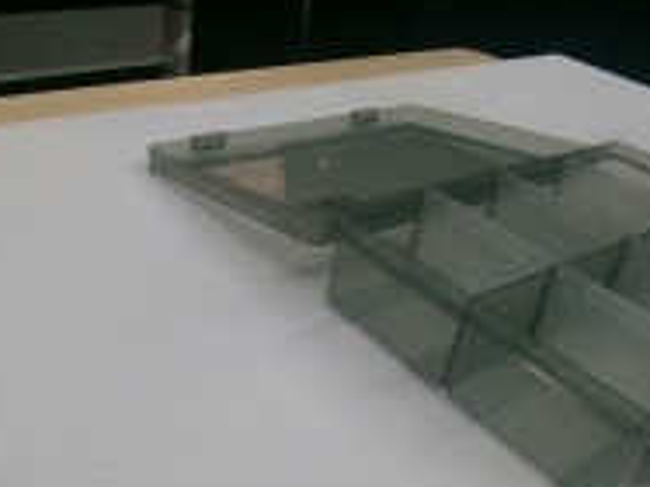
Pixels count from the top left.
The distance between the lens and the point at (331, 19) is 1369 mm.
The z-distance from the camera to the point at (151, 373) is 249 mm.
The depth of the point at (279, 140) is 431 mm.
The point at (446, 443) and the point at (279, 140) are 232 mm apart.
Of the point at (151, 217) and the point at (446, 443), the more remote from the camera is the point at (151, 217).
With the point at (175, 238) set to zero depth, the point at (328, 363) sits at -57 mm.
